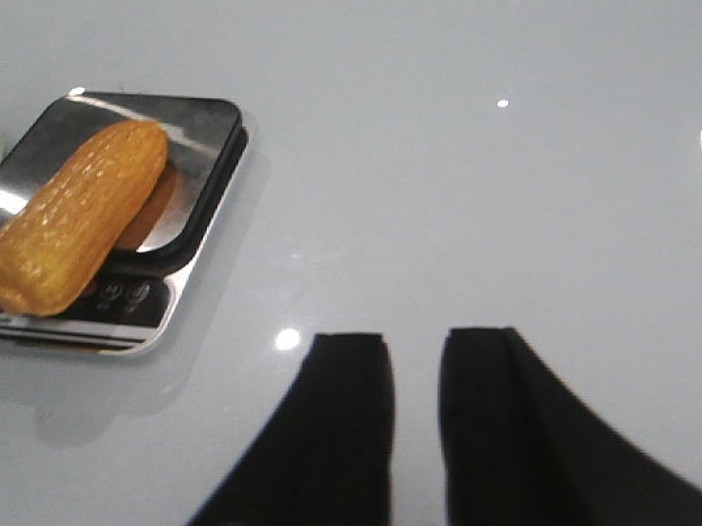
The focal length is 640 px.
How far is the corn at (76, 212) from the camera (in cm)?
32.7
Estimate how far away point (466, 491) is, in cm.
7.9
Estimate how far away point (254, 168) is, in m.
0.451
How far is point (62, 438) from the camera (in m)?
0.317
